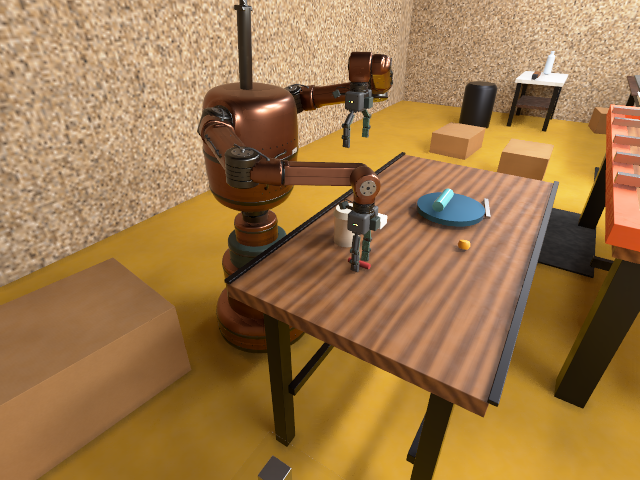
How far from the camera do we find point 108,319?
164.4cm

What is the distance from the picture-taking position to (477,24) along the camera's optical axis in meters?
6.176

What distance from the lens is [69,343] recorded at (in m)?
1.527

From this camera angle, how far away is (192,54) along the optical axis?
10.520 feet

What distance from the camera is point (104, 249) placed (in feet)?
9.453

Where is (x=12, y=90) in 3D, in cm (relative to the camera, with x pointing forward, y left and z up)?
(225.6, 180.5, 87.8)

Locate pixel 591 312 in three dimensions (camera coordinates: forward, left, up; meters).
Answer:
(1.610, -1.138, -0.304)

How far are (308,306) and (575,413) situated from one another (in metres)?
1.480

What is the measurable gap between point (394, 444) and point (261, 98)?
4.913 ft

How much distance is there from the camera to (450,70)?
6.686 meters

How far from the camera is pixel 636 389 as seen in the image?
184.2cm

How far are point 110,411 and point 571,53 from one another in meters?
7.081

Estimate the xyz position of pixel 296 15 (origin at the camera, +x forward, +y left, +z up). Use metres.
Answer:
(4.154, 0.254, 2.427)

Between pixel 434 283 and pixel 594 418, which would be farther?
pixel 594 418

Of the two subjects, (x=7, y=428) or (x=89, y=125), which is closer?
(x=7, y=428)

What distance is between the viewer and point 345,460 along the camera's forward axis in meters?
1.553

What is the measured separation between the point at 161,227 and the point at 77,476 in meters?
1.990

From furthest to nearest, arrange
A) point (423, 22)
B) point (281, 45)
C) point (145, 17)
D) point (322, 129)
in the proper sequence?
point (423, 22) → point (322, 129) → point (281, 45) → point (145, 17)

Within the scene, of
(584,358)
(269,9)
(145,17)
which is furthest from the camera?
(269,9)

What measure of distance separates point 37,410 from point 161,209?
2.211m

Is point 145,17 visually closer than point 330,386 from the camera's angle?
No

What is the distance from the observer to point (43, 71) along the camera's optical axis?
2.358m

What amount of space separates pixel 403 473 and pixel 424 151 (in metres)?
3.994
